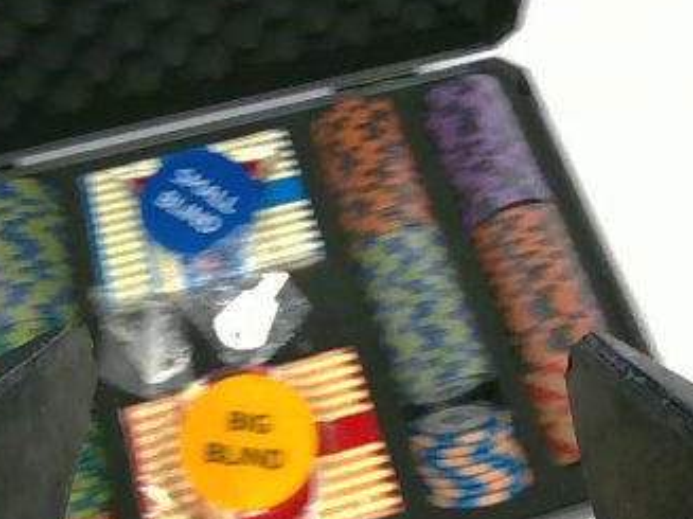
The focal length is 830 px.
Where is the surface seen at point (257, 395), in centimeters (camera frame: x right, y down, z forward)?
(-3.3, 5.0, 30.5)

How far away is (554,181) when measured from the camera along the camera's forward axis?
37.2cm

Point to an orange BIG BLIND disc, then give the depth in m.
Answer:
(246,441), 0.298 m

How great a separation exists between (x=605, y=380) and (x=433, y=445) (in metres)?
0.191

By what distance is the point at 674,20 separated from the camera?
47.7cm

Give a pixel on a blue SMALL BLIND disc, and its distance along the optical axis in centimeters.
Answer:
(200, 200), 33.8 centimeters

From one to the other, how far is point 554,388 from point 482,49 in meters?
0.166

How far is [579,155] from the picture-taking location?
17.28 inches

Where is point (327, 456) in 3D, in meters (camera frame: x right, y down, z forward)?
(-0.007, 0.073, 0.310)

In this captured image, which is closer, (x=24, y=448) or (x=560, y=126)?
(x=24, y=448)

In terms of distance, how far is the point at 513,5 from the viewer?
380 mm

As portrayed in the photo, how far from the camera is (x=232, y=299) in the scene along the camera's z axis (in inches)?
12.96

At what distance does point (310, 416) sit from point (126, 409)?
0.240ft

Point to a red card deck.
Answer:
(352, 469)

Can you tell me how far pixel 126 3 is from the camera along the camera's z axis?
335 millimetres

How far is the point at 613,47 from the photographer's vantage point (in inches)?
18.43

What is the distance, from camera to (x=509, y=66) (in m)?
0.397

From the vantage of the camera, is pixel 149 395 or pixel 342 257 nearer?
pixel 149 395

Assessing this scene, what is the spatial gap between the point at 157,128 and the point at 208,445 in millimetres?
154

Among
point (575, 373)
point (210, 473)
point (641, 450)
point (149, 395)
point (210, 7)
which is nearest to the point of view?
point (641, 450)
